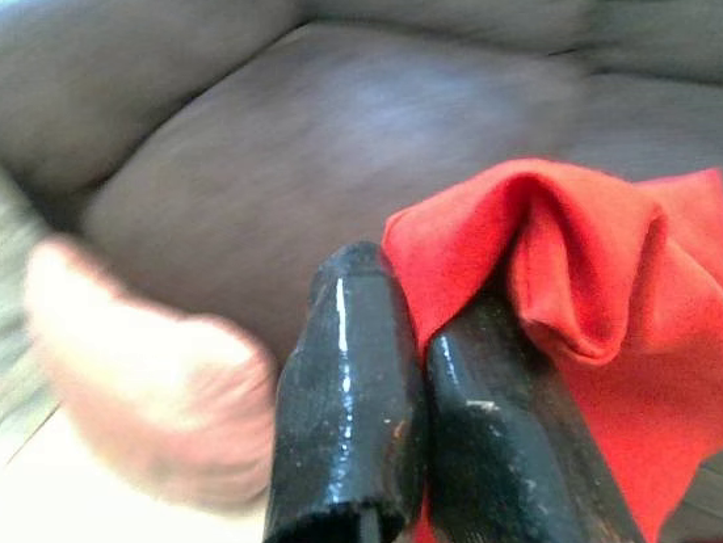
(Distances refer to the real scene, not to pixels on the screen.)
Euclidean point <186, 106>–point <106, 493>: 0.606 m
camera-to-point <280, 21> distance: 0.855 m
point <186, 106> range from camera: 0.754 m
